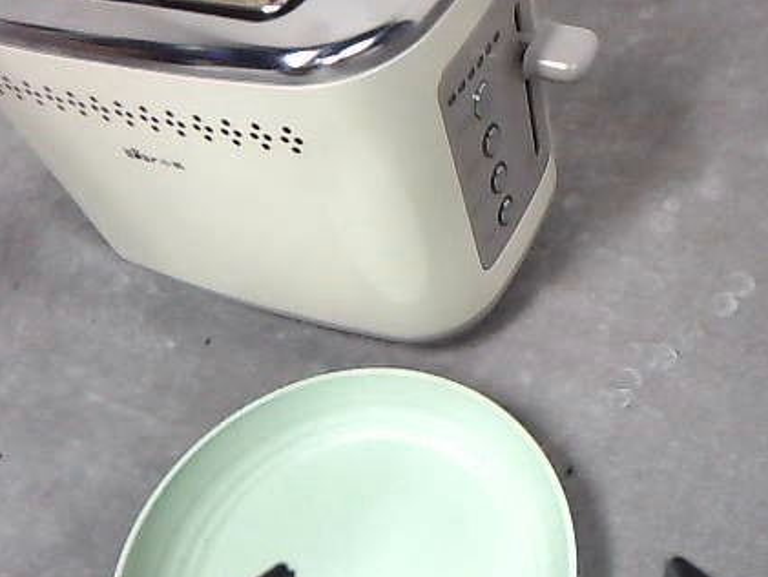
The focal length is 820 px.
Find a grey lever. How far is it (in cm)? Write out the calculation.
Pixel: (562, 50)
Opposite edges: (528, 47), (592, 60)
Size in pixels = √((592 - 528)² + (60 - 47)²) = 65 px
Real size ≈ 2.8 cm
Depth = focal length · real size / size in pixels = 820 · 2.8 / 65 = 35.3 cm
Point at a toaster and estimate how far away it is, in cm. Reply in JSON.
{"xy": [323, 154], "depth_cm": 30.9}
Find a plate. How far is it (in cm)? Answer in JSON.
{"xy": [413, 506], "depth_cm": 38.0}
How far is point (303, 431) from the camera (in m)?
0.400
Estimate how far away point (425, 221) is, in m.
0.344
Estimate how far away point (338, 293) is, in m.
0.392
